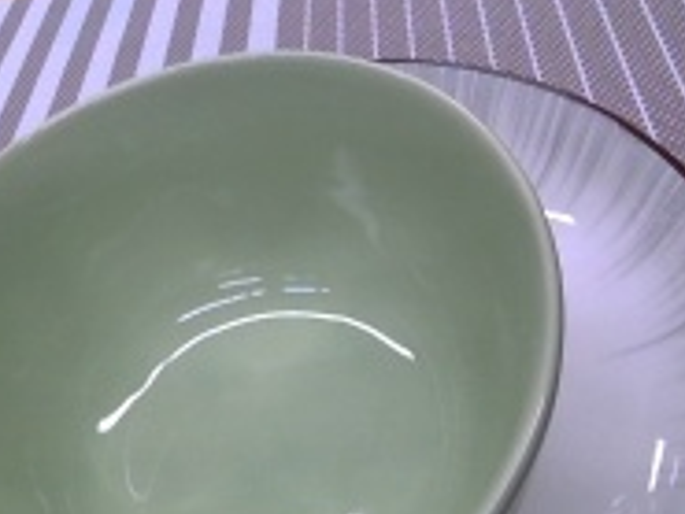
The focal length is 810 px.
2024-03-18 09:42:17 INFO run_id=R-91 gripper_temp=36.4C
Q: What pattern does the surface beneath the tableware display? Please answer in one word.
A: Stripes
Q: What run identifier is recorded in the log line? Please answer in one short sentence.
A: The recorded run identifier is R-91.
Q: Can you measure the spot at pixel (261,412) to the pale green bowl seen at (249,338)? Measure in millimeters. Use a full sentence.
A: In the real scene, the spot at pixel (261,412) and the pale green bowl seen at (249,338) are separated by 18 mm, point to point.
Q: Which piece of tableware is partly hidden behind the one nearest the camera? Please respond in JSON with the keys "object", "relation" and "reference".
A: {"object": "pale dish with a dark rim", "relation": "partly behind", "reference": "green bowl"}
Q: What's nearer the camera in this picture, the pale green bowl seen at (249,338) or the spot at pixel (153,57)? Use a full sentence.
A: Of the spot at pixel (153,57) and the pale green bowl seen at (249,338), the one nearer the lens is the pale green bowl seen at (249,338).
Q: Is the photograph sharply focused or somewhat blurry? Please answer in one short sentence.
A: The photograph is somewhat blurry.
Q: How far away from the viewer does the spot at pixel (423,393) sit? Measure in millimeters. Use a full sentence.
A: As far as I can tell, the spot at pixel (423,393) is 172 mm from the camera.
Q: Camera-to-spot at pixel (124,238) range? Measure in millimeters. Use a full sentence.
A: The spot at pixel (124,238) has a depth from the camera of 179 mm.
